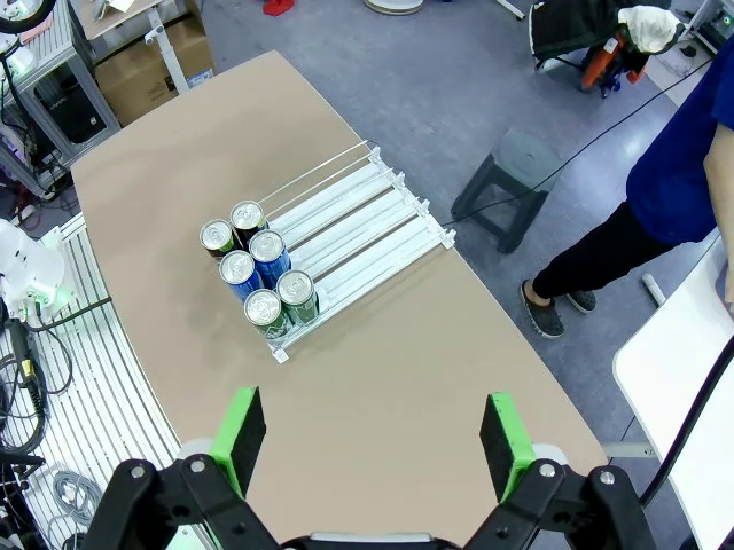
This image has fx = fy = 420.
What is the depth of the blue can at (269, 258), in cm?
61.1
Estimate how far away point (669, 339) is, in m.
0.715
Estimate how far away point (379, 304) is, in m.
0.709
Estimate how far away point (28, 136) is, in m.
1.611
